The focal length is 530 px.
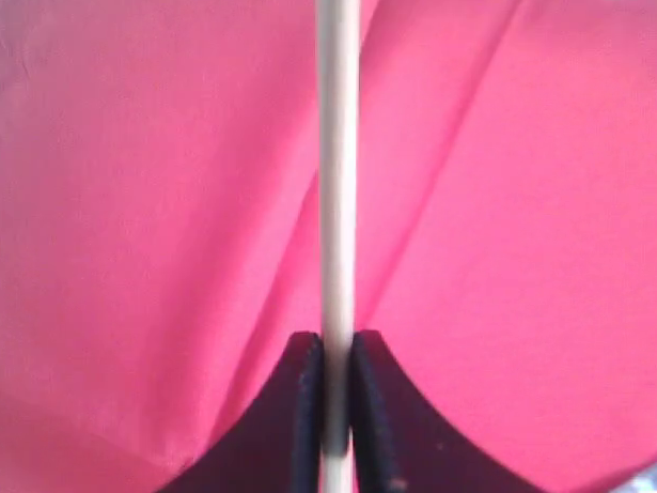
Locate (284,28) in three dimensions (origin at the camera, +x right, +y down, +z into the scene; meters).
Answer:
(-0.022, -0.107, 0.256)

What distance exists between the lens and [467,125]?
24.8 cm

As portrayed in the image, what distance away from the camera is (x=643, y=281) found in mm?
241

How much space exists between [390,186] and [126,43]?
0.507 ft

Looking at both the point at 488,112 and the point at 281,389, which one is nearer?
the point at 281,389

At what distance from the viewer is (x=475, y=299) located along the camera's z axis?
0.832ft

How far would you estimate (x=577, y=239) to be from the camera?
0.244 meters

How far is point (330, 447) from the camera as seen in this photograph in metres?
0.095

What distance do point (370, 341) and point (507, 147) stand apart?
0.553 ft

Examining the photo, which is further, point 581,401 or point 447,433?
point 581,401

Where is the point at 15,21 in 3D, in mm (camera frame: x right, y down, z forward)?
(-168, -120, 279)

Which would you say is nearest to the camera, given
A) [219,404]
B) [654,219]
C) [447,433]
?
[447,433]

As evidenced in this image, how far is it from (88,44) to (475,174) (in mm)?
209

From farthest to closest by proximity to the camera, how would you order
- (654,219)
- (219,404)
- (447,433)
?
(219,404) → (654,219) → (447,433)

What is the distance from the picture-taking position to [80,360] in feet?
0.919

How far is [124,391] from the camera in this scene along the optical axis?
0.277m

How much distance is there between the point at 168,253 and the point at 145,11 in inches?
4.91

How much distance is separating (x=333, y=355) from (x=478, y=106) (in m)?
0.181

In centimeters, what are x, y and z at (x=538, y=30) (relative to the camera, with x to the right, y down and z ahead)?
(9.6, -9.9, 24.0)

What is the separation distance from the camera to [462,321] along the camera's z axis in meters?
0.255

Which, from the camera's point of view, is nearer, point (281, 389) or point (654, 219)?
point (281, 389)

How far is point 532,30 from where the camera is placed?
24.0 cm

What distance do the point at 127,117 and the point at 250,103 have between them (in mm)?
66
